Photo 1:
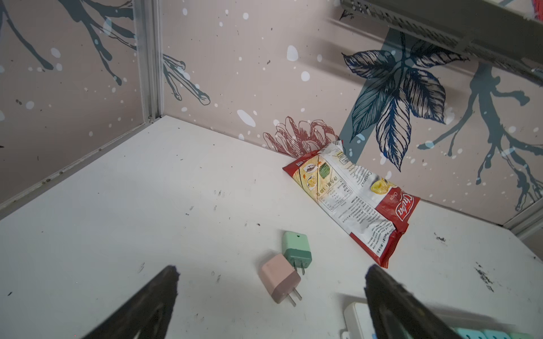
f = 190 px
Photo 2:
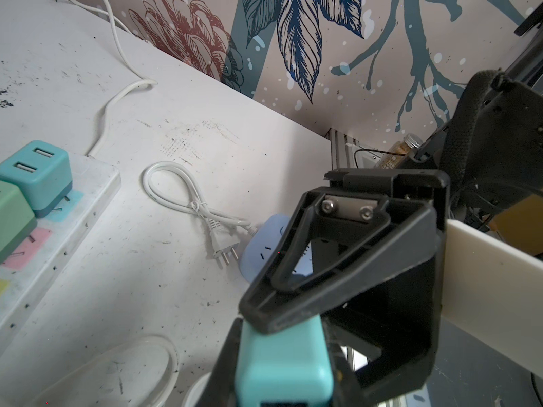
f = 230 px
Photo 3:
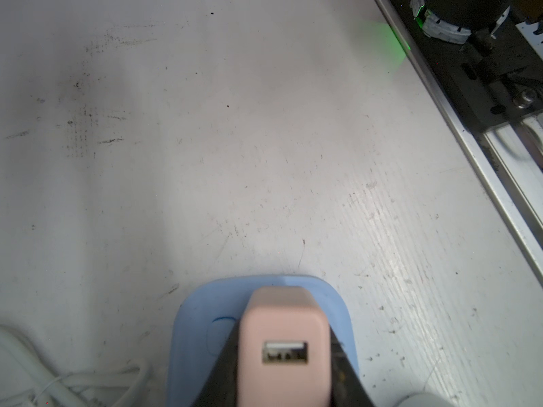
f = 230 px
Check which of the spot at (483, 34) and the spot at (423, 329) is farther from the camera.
The spot at (483, 34).

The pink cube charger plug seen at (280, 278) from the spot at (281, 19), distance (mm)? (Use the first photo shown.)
Approximately 502 millimetres.

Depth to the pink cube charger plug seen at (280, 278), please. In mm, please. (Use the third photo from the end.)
Approximately 258 millimetres.

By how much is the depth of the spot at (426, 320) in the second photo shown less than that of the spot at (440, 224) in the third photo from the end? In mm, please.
415 millimetres.

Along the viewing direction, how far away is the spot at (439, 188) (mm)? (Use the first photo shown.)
Approximately 615 millimetres.

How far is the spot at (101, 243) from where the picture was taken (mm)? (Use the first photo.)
Approximately 253 millimetres.

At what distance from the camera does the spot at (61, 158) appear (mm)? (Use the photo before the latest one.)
Approximately 196 millimetres.

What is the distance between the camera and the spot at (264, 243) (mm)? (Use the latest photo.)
Approximately 162 millimetres.

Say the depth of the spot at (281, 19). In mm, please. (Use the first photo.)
Approximately 447 millimetres.

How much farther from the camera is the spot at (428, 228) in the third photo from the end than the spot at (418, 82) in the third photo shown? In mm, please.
310 millimetres.

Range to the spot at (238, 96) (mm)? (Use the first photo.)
Approximately 545 millimetres.

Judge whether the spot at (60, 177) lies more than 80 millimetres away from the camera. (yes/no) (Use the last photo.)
Yes.

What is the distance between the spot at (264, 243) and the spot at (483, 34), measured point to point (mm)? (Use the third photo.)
Approximately 225 millimetres.

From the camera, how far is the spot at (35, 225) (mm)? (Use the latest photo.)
Approximately 183 millimetres.

